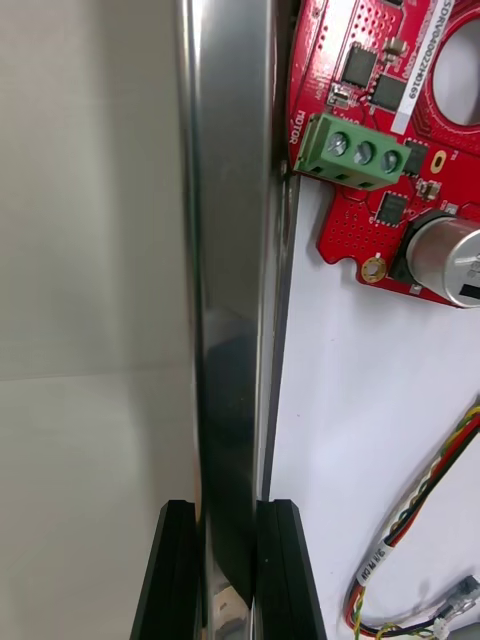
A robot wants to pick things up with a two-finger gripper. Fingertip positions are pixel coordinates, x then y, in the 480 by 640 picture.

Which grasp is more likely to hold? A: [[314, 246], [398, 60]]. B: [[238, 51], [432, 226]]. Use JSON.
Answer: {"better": "A", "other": "blocked"}

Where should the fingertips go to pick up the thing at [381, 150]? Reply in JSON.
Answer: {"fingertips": [[321, 225], [377, 81]]}

